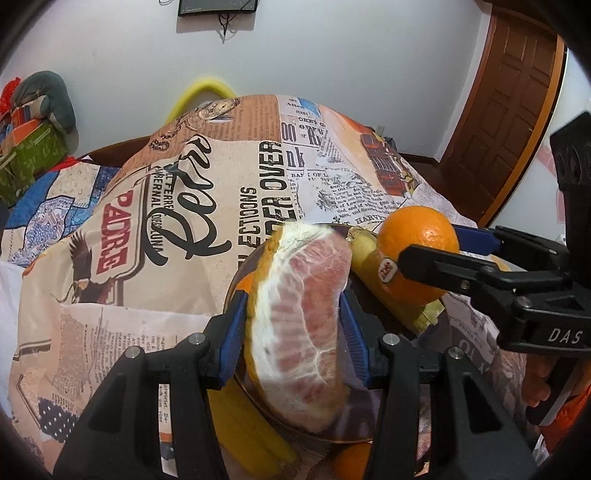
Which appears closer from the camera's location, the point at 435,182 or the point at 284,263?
the point at 284,263

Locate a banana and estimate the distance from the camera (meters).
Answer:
(369, 258), 0.184 meters

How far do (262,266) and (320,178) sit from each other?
28.0 cm

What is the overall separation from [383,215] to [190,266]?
0.246 metres

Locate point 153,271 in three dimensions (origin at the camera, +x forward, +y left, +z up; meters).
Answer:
(0.171, 0.126, -0.029)

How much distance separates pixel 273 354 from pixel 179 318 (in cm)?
9.7

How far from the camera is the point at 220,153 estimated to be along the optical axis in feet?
1.167

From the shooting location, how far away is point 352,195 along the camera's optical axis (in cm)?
32.4

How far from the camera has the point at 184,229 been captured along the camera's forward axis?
0.753ft

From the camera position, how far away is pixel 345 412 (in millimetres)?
122

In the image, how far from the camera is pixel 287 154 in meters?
0.392

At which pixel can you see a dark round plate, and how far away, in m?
[373, 295], 0.191 m

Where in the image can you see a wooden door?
(510, 110)

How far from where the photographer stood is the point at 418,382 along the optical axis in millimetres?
52

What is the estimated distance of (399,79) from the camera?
4.089ft

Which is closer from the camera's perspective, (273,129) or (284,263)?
(284,263)

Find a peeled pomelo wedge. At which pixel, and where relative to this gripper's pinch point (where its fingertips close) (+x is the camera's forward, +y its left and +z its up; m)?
(303, 314), offset (-0.029, -0.003, 0.000)

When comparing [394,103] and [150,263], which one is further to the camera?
[394,103]

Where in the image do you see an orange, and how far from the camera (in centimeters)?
(421, 240), 11.3 centimeters

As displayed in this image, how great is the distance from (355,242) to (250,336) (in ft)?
0.426

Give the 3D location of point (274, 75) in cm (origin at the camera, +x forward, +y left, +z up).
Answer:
(106.8, 12.9, 94.3)

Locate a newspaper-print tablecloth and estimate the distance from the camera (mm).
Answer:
(185,221), 241 mm

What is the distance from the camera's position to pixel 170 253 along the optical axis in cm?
19.4
